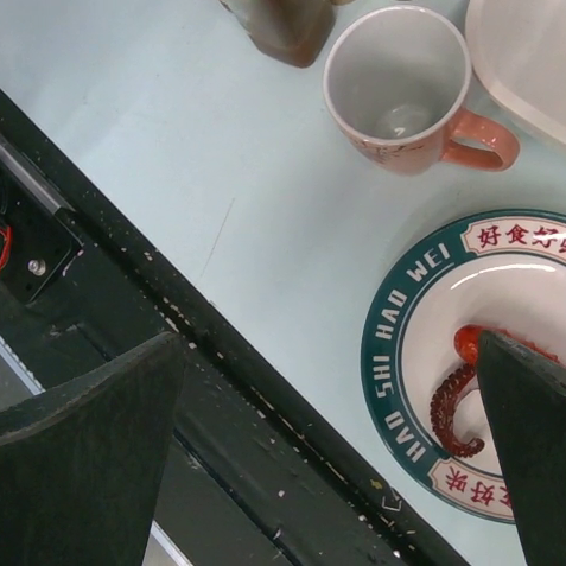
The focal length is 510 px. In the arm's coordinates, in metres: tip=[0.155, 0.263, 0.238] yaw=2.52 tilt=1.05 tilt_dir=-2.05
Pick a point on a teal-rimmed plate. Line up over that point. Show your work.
Teal-rimmed plate: pixel (381, 354)
Spot straight below the gripper: (405, 352)
Offset right in the picture ~ -0.017 m
Offset up in the picture ~ -0.001 m
Picture right, in the arm's axes = (cos(yaw), sin(yaw)) = (cos(2.52), sin(2.52)) = (-0.813, 0.582)
Picture up, in the arm's axes = (-sin(yaw), cos(yaw)) = (-0.582, -0.813)
Move = offset right * picture right + offset up * picture up = -0.017 * (-0.813, 0.582) + (-0.001) * (-0.582, -0.813) = (0.014, -0.009) m
New position = tip + move = (0.155, 0.263) + (0.014, -0.009) = (0.169, 0.254) m
Distance to move = sqrt(0.014**2 + (-0.009)**2) = 0.017 m
Lined up before moving (within 0.02 m)? 0.017 < 0.02, so yes
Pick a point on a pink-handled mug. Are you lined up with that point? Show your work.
Pink-handled mug: pixel (401, 86)
Spot straight below the gripper: (405, 352)
Offset right in the picture ~ 0.004 m
Offset up in the picture ~ 0.179 m
Picture right, in the arm's axes = (cos(yaw), sin(yaw)) = (cos(2.52), sin(2.52)) = (-0.813, 0.582)
Picture up, in the arm's axes = (-sin(yaw), cos(yaw)) = (-0.582, -0.813)
Move = offset right * picture right + offset up * picture up = 0.004 * (-0.813, 0.582) + 0.179 * (-0.582, -0.813) = (-0.107, -0.143) m
New position = tip + move = (0.155, 0.263) + (-0.107, -0.143) = (0.048, 0.120) m
Distance to move = sqrt((-0.107)**2 + (-0.143)**2) = 0.179 m
Lined up (within 0.02 m)? 0.179 >= 0.02, so no
